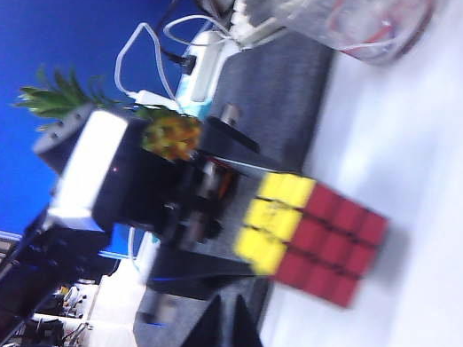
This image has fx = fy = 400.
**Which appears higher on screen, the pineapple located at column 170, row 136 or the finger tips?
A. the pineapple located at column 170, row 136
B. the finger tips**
A

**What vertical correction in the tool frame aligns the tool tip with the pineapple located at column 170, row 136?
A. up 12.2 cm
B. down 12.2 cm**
B

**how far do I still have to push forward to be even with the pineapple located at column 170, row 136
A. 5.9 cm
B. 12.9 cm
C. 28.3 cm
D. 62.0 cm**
C

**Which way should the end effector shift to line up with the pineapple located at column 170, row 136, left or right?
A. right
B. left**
B

